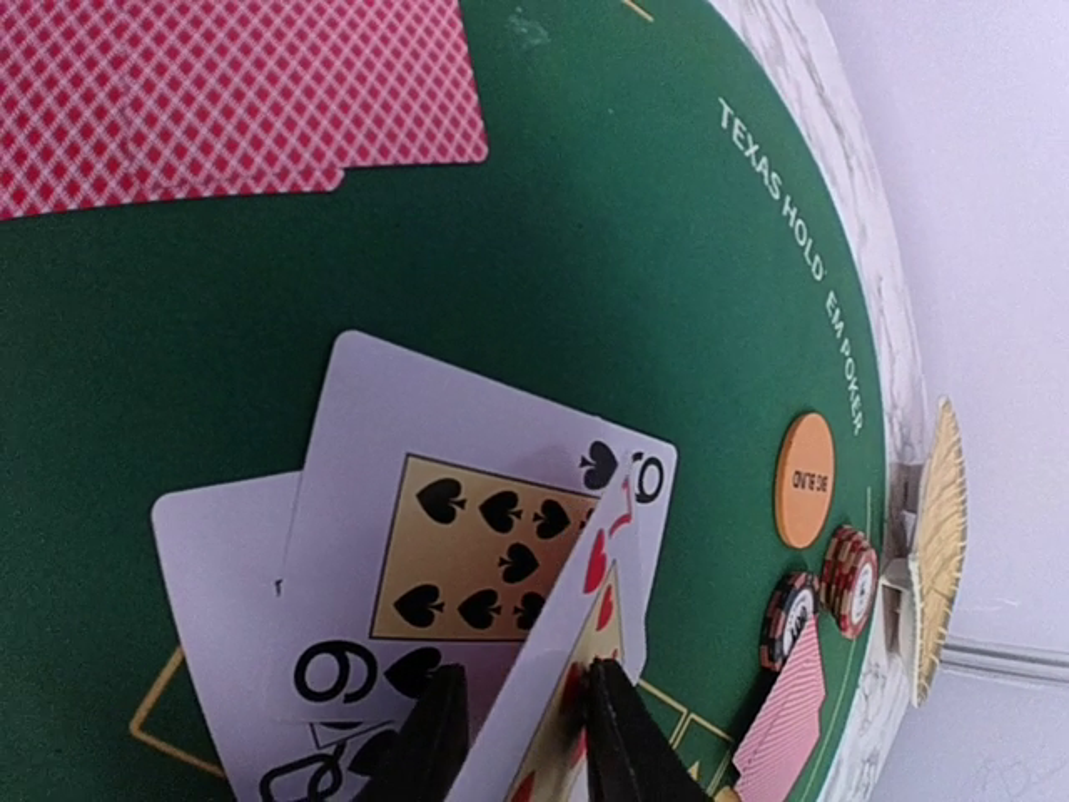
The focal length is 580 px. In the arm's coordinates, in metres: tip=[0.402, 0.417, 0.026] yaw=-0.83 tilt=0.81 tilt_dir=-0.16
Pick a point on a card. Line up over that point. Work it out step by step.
Card: pixel (451, 483)
Spot straight below the gripper: (527, 688)
Error right in the image: about -0.008 m
Error up in the image: about 0.037 m
Image right, in the arm's axes = (cos(yaw), sin(yaw)) = (cos(-0.83), sin(-0.83)) = (0.675, -0.738)
Image up, in the arm's axes = (-sin(yaw), cos(yaw)) = (0.738, 0.675)
Move = error right * image right + error up * image up = -0.008 * (0.675, -0.738) + 0.037 * (0.738, 0.675) = (0.022, 0.031) m
Target = tip + move = (0.402, 0.417) + (0.022, 0.031) = (0.424, 0.448) m
Distance to move = sqrt(0.022^2 + 0.031^2) = 0.038 m
Lined up already (within 0.02 m)? 0.038 >= 0.02, so no
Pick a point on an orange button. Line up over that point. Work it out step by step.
Orange button: pixel (807, 455)
Spot straight below the gripper: (527, 688)
Error right in the image: about 0.137 m
Error up in the image: about 0.032 m
Image right, in the arm's axes = (cos(yaw), sin(yaw)) = (cos(-0.83), sin(-0.83)) = (0.675, -0.738)
Image up, in the arm's axes = (-sin(yaw), cos(yaw)) = (0.738, 0.675)
Move = error right * image right + error up * image up = 0.137 * (0.675, -0.738) + 0.032 * (0.738, 0.675) = (0.116, -0.080) m
Target = tip + move = (0.402, 0.417) + (0.116, -0.080) = (0.518, 0.337) m
Distance to move = sqrt(0.116^2 + (-0.080)^2) = 0.141 m
Lined up already (within 0.02 m)? 0.141 >= 0.02, so no
